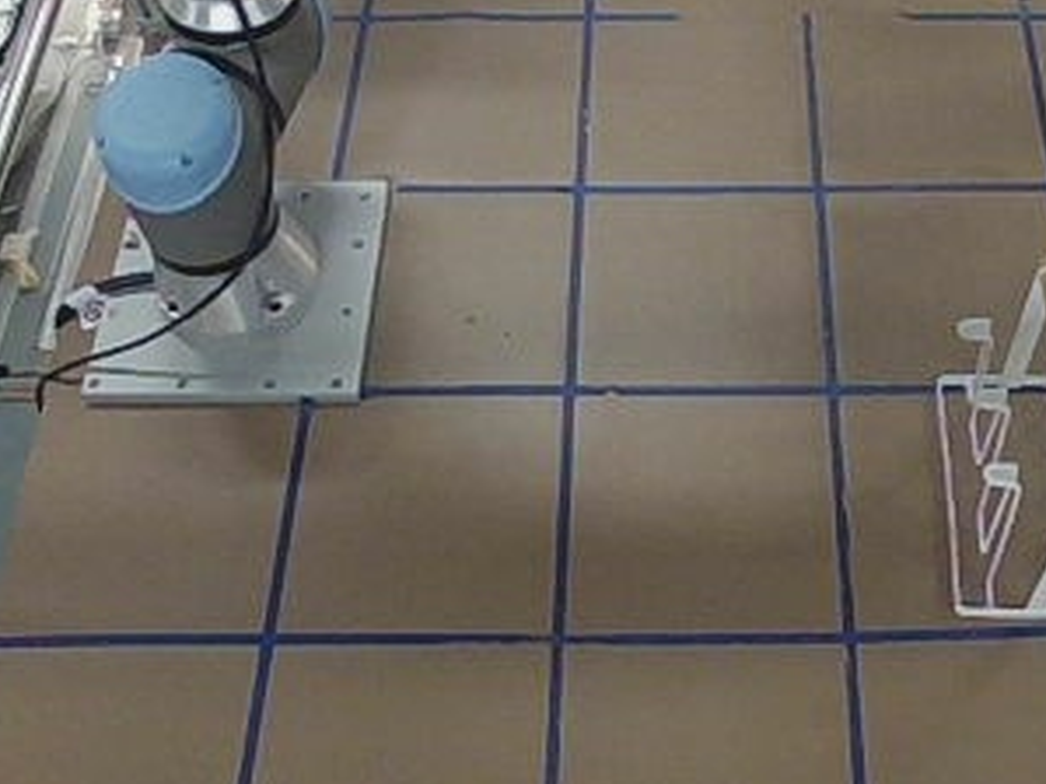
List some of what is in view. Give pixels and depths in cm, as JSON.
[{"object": "white wire cup rack", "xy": [1033, 519], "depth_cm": 111.5}]
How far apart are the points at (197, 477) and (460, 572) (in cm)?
25.9
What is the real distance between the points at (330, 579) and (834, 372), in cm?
48.2
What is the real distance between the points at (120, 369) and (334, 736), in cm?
41.3
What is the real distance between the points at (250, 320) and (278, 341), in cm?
3.2
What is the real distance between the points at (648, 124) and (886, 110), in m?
0.249
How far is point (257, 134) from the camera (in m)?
1.064
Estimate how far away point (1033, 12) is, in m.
1.419
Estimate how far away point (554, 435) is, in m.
1.159
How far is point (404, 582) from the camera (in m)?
1.089
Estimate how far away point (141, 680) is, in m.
1.049
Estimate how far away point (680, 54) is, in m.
1.396
